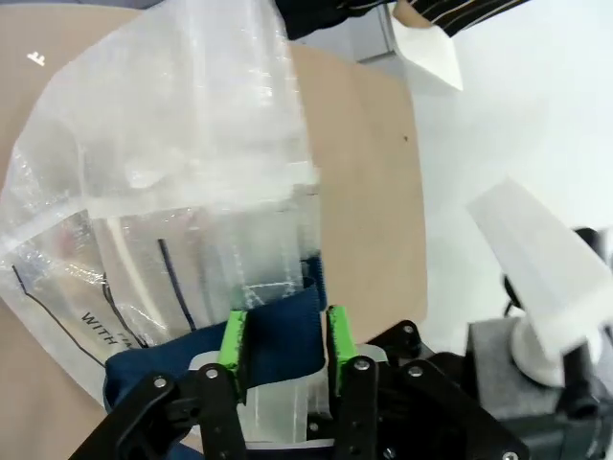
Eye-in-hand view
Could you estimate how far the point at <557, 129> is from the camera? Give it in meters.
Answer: About 0.985 m from the camera.
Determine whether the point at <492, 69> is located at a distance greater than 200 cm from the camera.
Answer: no
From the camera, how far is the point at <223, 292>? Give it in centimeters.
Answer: The camera is 14.8 cm from the point at <223, 292>.
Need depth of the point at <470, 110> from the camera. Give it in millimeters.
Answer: Its depth is about 1165 mm.
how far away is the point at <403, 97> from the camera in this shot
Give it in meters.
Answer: It's about 0.732 m away.
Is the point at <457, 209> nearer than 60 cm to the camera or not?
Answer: no
